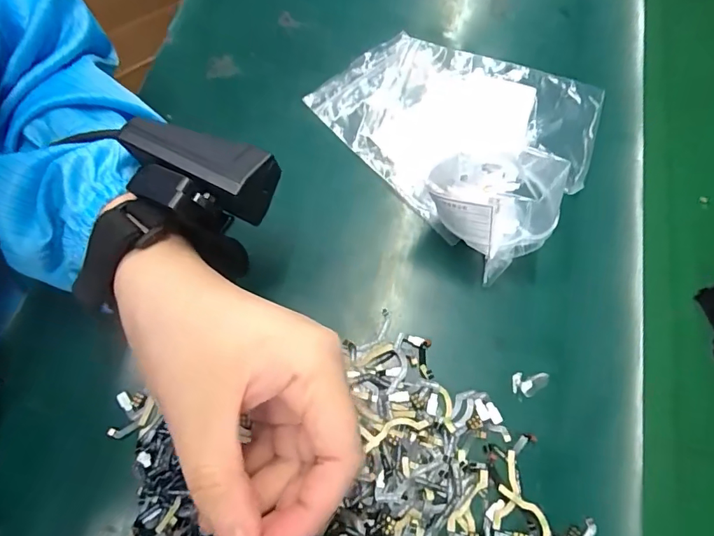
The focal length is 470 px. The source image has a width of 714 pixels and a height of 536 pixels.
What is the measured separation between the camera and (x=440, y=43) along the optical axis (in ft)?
1.164

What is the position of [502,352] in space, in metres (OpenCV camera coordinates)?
(0.083, 0.048, 0.270)

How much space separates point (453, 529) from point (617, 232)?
0.659ft

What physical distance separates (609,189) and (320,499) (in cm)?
26.2

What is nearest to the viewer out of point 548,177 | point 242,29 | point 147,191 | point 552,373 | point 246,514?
point 246,514

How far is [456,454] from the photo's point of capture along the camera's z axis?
241 millimetres

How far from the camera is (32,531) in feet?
0.862

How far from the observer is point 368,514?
0.746 feet

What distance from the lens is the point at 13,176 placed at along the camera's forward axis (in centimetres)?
23.0

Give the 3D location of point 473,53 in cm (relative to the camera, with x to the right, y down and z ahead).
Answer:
(8.6, -15.9, 34.8)

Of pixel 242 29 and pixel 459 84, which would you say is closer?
pixel 459 84

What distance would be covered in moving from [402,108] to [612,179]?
146 mm

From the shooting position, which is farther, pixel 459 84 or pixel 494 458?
pixel 459 84

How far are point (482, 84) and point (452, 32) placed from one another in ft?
0.179

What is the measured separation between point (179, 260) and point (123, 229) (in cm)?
2.6

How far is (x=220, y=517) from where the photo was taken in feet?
0.515

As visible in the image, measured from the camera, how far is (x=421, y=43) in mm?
350

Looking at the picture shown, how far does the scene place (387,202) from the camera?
0.306 m

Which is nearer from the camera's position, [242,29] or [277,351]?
[277,351]

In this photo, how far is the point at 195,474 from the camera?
0.159 meters

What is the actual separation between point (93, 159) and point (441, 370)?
20.9cm

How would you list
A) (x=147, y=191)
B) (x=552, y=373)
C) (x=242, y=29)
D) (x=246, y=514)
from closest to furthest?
(x=246, y=514)
(x=147, y=191)
(x=552, y=373)
(x=242, y=29)

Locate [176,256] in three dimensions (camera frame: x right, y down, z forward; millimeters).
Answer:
(-78, -5, 204)
